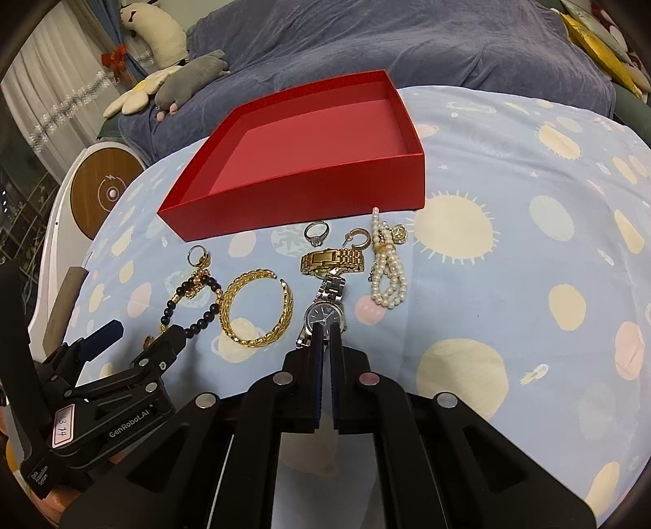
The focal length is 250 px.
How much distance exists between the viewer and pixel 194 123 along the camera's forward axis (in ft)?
2.634

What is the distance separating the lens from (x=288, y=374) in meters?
0.080

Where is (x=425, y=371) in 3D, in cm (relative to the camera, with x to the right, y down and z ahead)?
(5.4, 5.8, 11.9)

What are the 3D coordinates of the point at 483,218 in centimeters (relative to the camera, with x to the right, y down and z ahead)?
(11.8, -3.4, 15.8)

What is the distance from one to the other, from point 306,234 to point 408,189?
8.6 cm

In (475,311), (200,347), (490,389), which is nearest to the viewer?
(490,389)

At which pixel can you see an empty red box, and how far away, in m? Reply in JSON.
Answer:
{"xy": [301, 195], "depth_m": 0.180}

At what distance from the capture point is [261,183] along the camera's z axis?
0.564ft

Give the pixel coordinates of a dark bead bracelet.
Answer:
(195,301)

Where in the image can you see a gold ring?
(198,256)

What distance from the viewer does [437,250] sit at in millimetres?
156

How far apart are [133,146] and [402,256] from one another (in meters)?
1.332

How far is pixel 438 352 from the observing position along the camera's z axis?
0.122 m

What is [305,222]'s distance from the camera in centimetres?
20.5

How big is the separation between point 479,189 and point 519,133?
0.437ft

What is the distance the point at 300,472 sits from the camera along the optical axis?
10.4 cm

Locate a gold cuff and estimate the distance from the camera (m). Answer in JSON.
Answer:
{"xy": [256, 309], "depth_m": 0.171}

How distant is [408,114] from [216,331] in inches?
8.98

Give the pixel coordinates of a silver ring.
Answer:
(316, 233)

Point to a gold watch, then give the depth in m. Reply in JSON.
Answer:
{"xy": [332, 261], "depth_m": 0.169}

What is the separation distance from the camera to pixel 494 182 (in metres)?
0.172

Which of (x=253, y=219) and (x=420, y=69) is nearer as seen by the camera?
(x=253, y=219)

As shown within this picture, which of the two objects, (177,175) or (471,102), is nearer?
(471,102)
